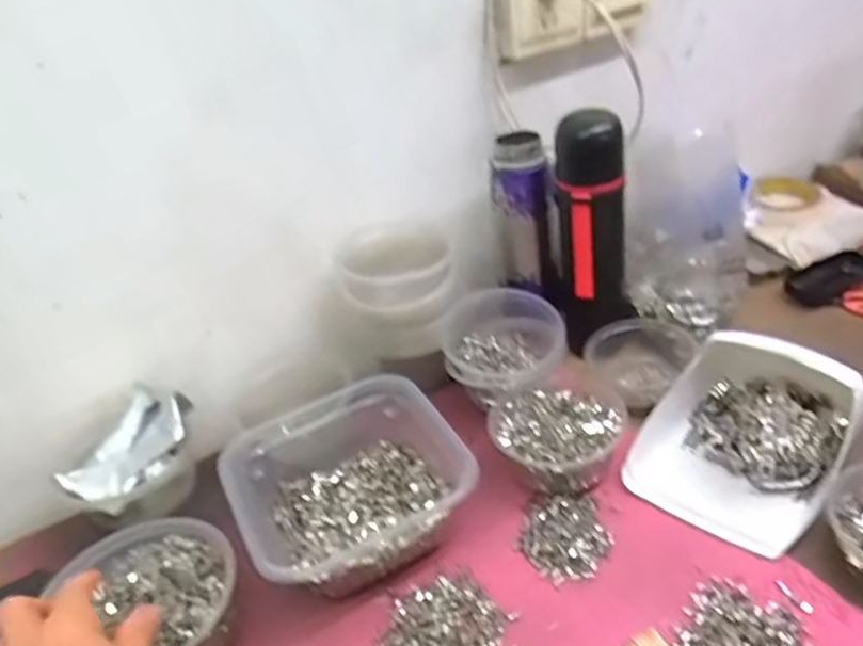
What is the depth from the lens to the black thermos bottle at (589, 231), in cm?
67.6
